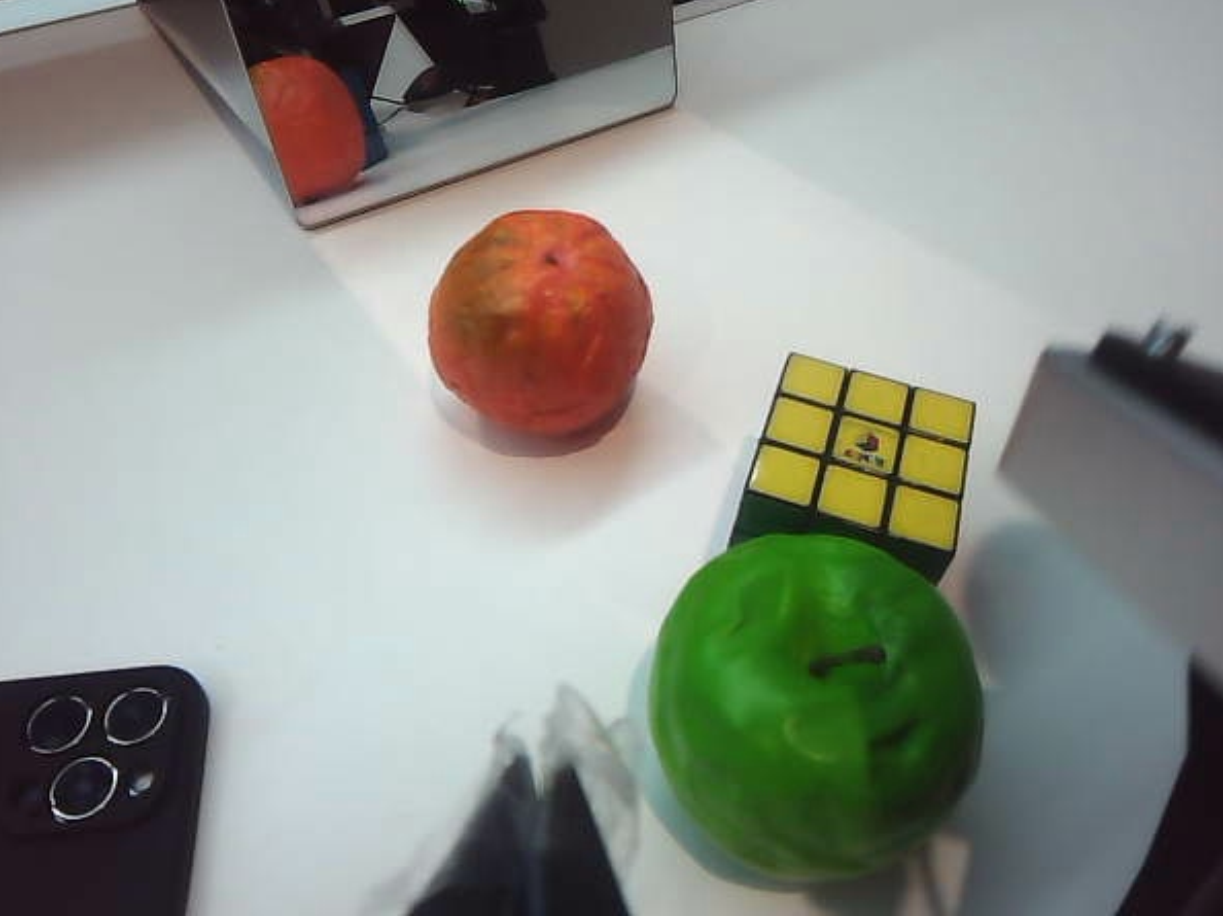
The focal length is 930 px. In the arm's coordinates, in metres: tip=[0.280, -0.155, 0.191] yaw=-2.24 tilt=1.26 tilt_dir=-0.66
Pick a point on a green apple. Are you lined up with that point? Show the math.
Green apple: at (818, 727)
Where the gripper would land if lowered straight down: below the picture
Error right in the picture ~ 0.049 m
Error up in the picture ~ 0.053 m
Picture right, in the arm's axes = (cos(yaw), sin(yaw)) = (cos(-2.24), sin(-2.24)) = (-0.620, -0.784)
Picture up, in the arm's axes = (-sin(yaw), cos(yaw)) = (0.784, -0.620)
Move = error right * picture right + error up * picture up = 0.049 * (-0.620, -0.784) + 0.053 * (0.784, -0.620) = (0.011, -0.071) m
Goal = tip + move = (0.280, -0.155) + (0.011, -0.071) = (0.291, -0.226) m
Length of the move = sqrt(0.011**2 + (-0.071)**2) = 0.072 m
Lined up (within 0.02 m)? 0.072 >= 0.02, so no
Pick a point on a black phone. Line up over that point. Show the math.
Black phone: at (56, 783)
Where the gripper would land if lowered straight down: below the picture
Error right in the picture ~ -0.136 m
Error up in the picture ~ 0.057 m
Picture right, in the arm's axes = (cos(yaw), sin(yaw)) = (cos(-2.24), sin(-2.24)) = (-0.620, -0.784)
Picture up, in the arm's axes = (-sin(yaw), cos(yaw)) = (0.784, -0.620)
Move = error right * picture right + error up * picture up = -0.136 * (-0.620, -0.784) + 0.057 * (0.784, -0.620) = (0.129, 0.071) m
Goal = tip + move = (0.280, -0.155) + (0.129, 0.071) = (0.409, -0.084) m
Length of the move = sqrt(0.129**2 + 0.071**2) = 0.147 m
Lined up to begin with (within 0.02 m)? 0.147 >= 0.02, so no
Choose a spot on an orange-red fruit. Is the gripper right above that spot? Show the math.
Orange-red fruit: at (540, 320)
Where the gripper would land if lowered straight down: below the picture
Error right in the picture ~ -0.020 m
Error up in the picture ~ 0.179 m
Picture right, in the arm's axes = (cos(yaw), sin(yaw)) = (cos(-2.24), sin(-2.24)) = (-0.620, -0.784)
Picture up, in the arm's axes = (-sin(yaw), cos(yaw)) = (0.784, -0.620)
Move = error right * picture right + error up * picture up = -0.020 * (-0.620, -0.784) + 0.179 * (0.784, -0.620) = (0.153, -0.095) m
Goal = tip + move = (0.280, -0.155) + (0.153, -0.095) = (0.433, -0.250) m
Length of the move = sqrt(0.153**2 + (-0.095)**2) = 0.180 m
Lined up (within 0.02 m)? 0.180 >= 0.02, so no
